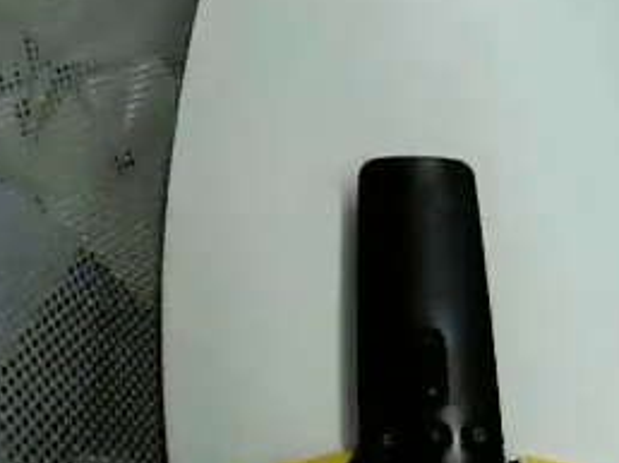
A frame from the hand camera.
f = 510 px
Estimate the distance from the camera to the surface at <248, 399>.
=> About 144 millimeters
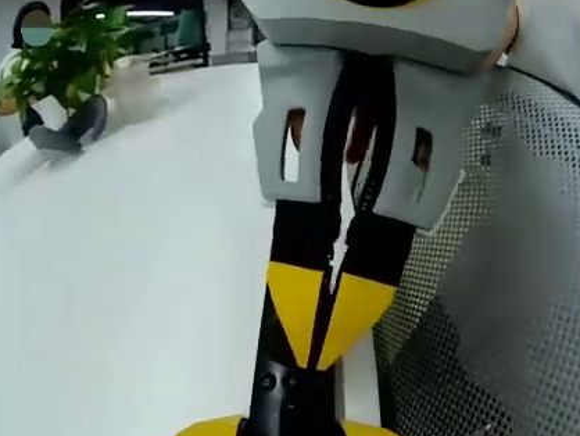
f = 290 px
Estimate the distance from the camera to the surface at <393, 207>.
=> About 99 millimeters
